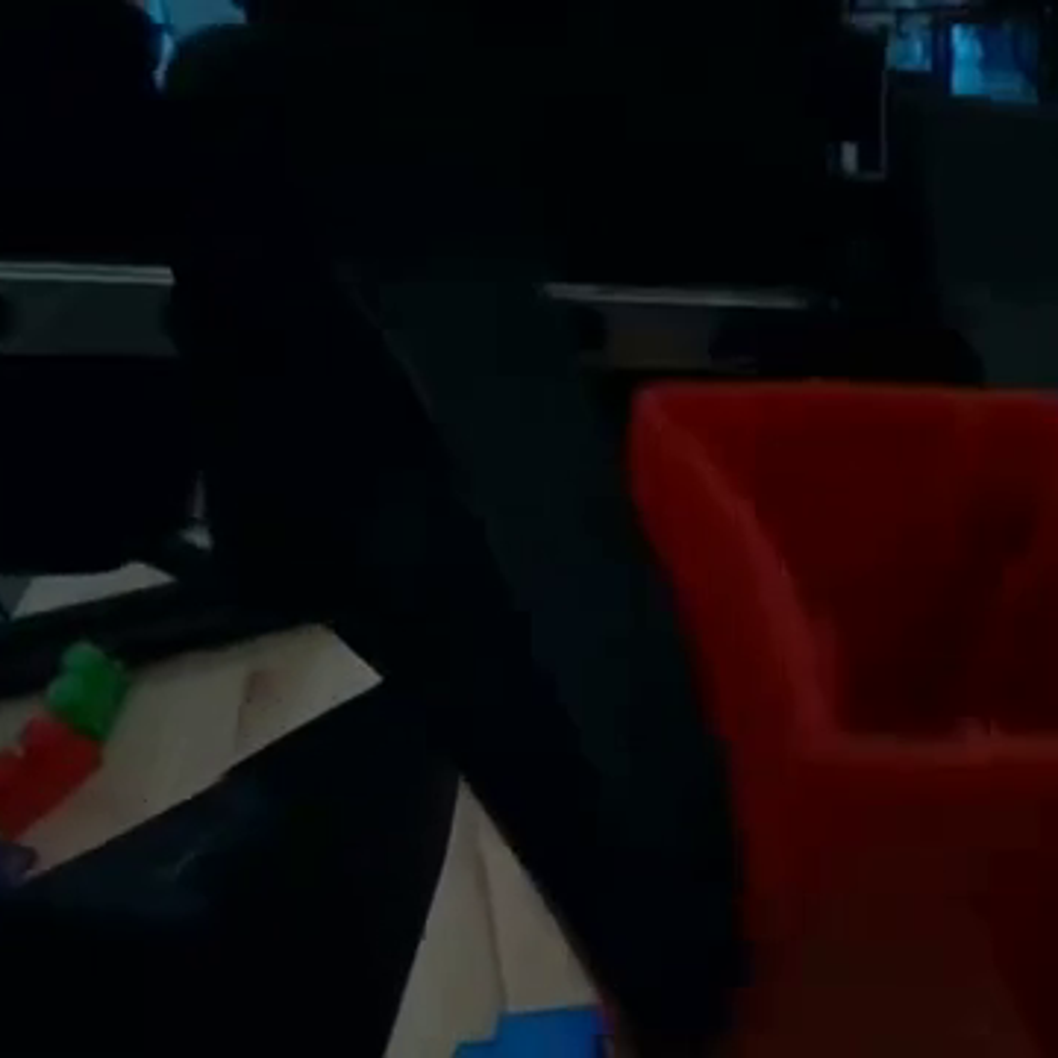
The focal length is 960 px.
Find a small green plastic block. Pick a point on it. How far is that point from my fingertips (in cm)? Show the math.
Where the fingertips would meet: at (715, 695), depth ≈ 10.9 cm
Small green plastic block: at (89, 692), depth ≈ 59.5 cm
Ahead = object depth - fingertip depth = 59.5 - 10.9 = 48.6 cm
Right of the fingertips ≈ -34.5 cm
Down from the fingertips ≈ 8.1 cm
Total distance = sqrt(ahead^2 + right^2 + down^2) = sqrt(48.6^2 + (-34.5)^2 + 8.1^2) = 60.1 cm
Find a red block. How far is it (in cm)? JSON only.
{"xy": [30, 777], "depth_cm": 54.1}
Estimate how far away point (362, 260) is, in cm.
7.7
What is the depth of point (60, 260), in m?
0.099
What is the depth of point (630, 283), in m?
0.113
